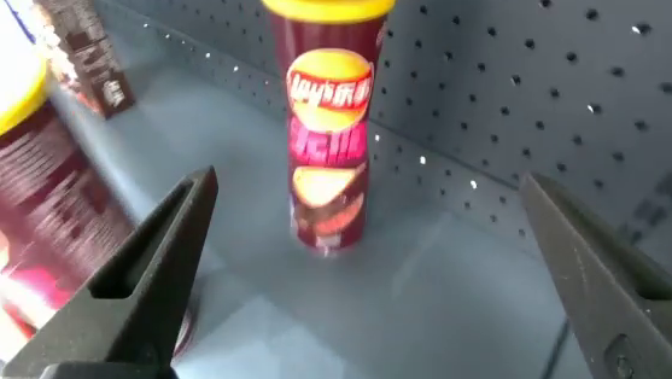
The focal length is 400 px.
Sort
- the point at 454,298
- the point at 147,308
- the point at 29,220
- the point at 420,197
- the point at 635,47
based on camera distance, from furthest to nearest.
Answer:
1. the point at 420,197
2. the point at 454,298
3. the point at 635,47
4. the point at 29,220
5. the point at 147,308

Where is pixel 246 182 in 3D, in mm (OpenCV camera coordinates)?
(-91, -7, 405)

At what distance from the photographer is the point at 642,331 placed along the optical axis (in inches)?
2.75

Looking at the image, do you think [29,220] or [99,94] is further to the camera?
[99,94]

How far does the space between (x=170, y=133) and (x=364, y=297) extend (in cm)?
29.8

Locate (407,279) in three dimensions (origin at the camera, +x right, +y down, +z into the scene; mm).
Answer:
(61, 78, 338)

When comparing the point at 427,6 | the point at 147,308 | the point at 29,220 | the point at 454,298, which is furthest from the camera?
the point at 454,298

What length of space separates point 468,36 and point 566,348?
0.811 ft

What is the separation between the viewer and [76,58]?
15.71 inches

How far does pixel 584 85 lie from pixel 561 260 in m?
0.18

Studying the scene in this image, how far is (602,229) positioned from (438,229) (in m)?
0.28

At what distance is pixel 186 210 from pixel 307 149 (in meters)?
0.17

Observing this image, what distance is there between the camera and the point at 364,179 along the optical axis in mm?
304

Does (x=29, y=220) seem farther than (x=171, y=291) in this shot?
Yes

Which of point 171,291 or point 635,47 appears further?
point 635,47

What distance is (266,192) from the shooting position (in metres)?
0.40

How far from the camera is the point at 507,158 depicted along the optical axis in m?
0.30

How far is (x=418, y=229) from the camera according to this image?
37.1 cm

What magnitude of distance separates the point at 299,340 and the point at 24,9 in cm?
39.5

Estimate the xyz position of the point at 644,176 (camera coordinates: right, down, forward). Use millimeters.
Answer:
(193, -8, 239)

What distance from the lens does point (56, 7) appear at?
1.199 feet

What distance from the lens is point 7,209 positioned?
0.519 feet

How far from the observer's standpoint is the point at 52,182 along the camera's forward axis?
0.17m
